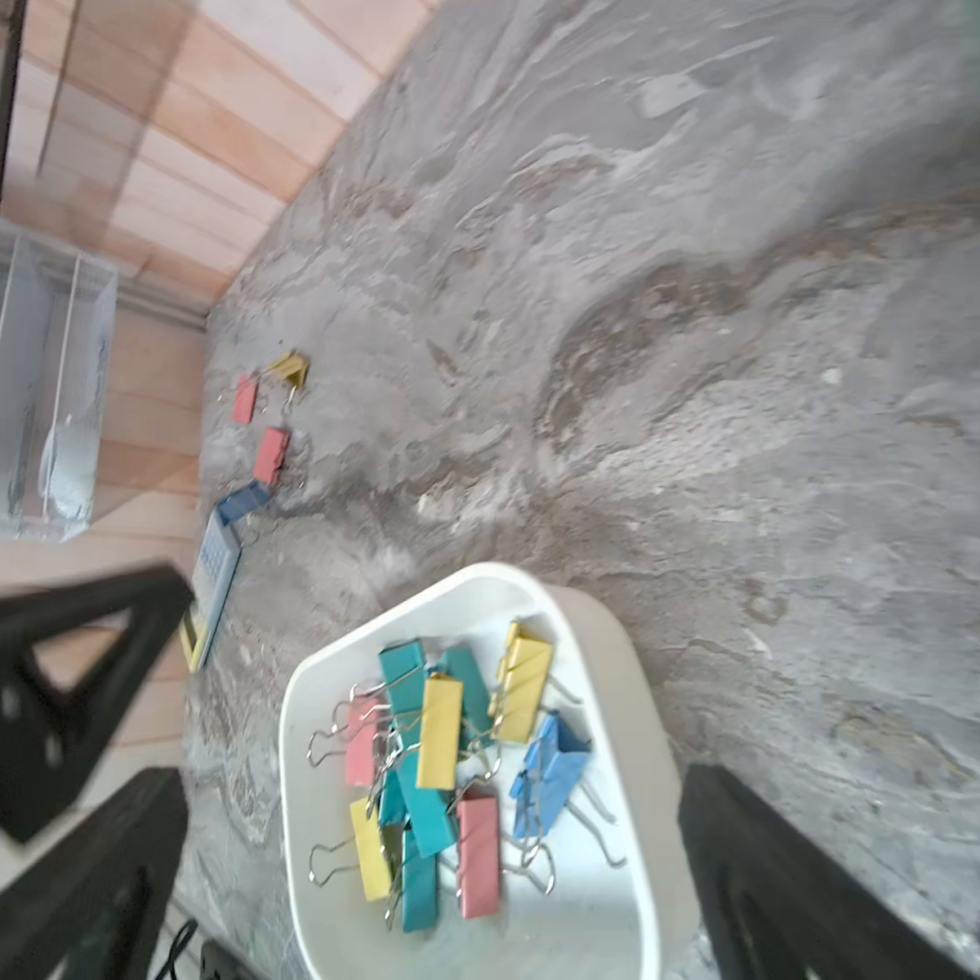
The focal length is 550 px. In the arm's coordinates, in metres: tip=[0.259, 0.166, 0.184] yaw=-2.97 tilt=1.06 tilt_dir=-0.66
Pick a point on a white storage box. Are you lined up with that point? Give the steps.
White storage box: pixel (612, 920)
Where the gripper would land if lowered vertically: (798, 706)
Error right in the image ≈ -0.086 m
Error up in the image ≈ -0.093 m
Image right, in the arm's axes = (cos(yaw), sin(yaw)) = (cos(-2.97), sin(-2.97)) = (-0.985, -0.171)
Image up, in the arm's axes = (-sin(yaw), cos(yaw)) = (0.171, -0.985)
Move = error right × image right + error up × image up = -0.086 × (-0.985, -0.171) + (-0.093) × (0.171, -0.985) = (0.069, 0.106) m
Goal = tip + move = (0.259, 0.166) + (0.069, 0.106) = (0.328, 0.272) m
Length of the move = √(0.069² + 0.106²) = 0.126 m
Lined up (within 0.02 m)? 0.126 ≥ 0.02, so no
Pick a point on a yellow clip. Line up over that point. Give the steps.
Yellow clip: pixel (443, 692)
Where the gripper would land if lowered vertically: (798, 706)
Error right in the image ≈ -0.158 m
Error up in the image ≈ -0.006 m, ignoring height (the point only appears above the landing spot because of the viewpoint)
Image right, in the arm's axes = (cos(yaw), sin(yaw)) = (cos(-2.97), sin(-2.97)) = (-0.985, -0.171)
Image up, in the arm's axes = (-sin(yaw), cos(yaw)) = (0.171, -0.985)
Move = error right × image right + error up × image up = -0.158 × (-0.985, -0.171) + (-0.006) × (0.171, -0.985) = (0.155, 0.033) m
Goal = tip + move = (0.259, 0.166) + (0.155, 0.033) = (0.414, 0.199) m
Length of the move = √(0.155² + 0.033²) = 0.158 m
Lined up already (within 0.02 m)? 0.158 ≥ 0.02, so no
